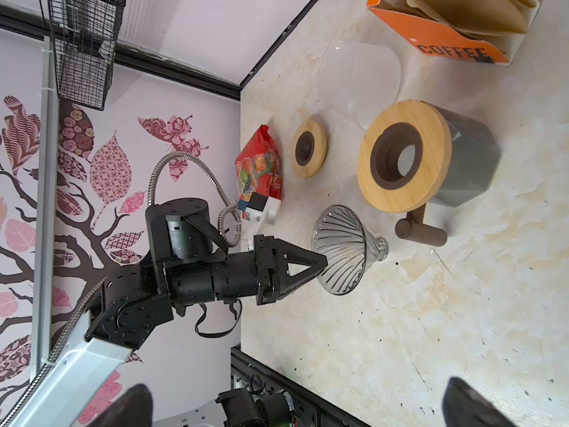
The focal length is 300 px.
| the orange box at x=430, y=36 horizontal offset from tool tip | 0.149 metres to the right |
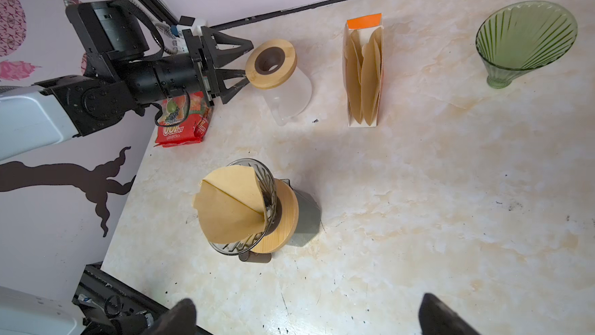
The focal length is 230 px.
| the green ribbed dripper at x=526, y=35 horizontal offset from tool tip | 0.291 metres to the right |
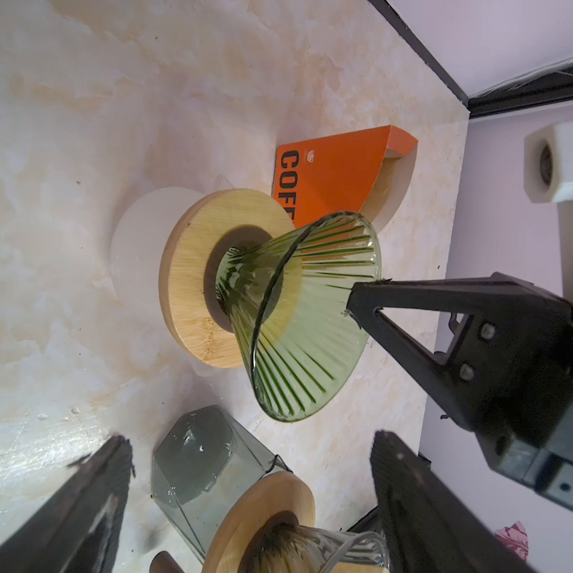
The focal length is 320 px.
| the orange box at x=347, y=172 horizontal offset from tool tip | 0.083 metres to the right |
